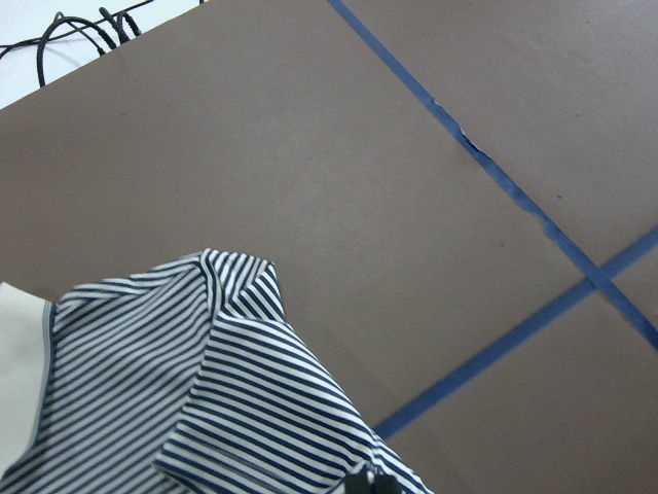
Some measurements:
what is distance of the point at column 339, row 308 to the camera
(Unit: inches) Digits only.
12
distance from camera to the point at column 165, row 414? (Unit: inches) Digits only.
12
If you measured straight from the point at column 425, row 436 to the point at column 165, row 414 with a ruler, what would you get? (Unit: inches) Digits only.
6
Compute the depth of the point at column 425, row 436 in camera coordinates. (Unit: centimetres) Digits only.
28
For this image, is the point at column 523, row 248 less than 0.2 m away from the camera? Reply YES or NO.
NO
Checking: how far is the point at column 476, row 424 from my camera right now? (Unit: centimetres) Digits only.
28
